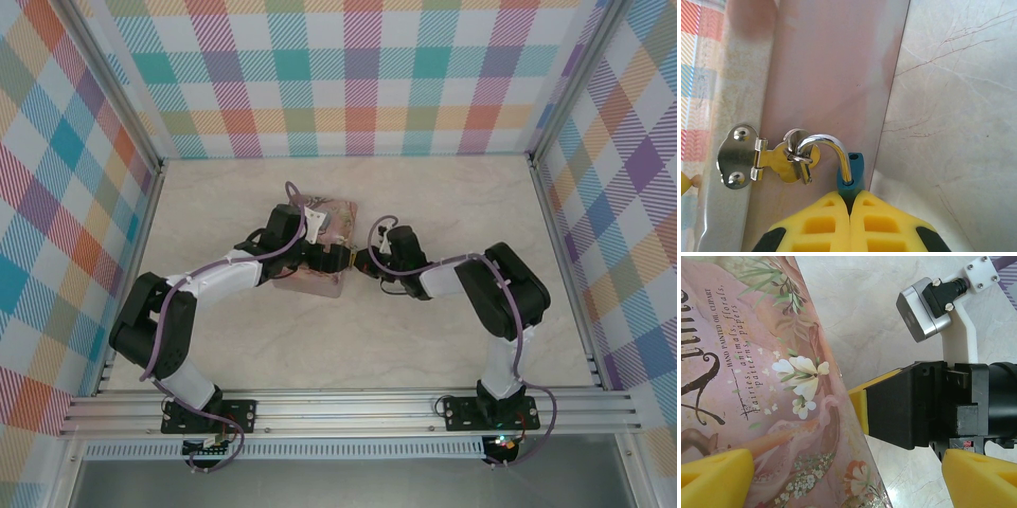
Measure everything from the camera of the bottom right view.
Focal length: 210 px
Q1. Which horizontal and vertical shift centers the end effector on the tin lid at (759,387)? Roughly is fine. Tell me briefly.
A1. 2 in to the left and 1 in up should do it.

Q2. Approach-axis distance from fingertips to the tin lid at (759,387), please. Roughly is fine. Tell me briefly.
A2. Approx. 1 in.

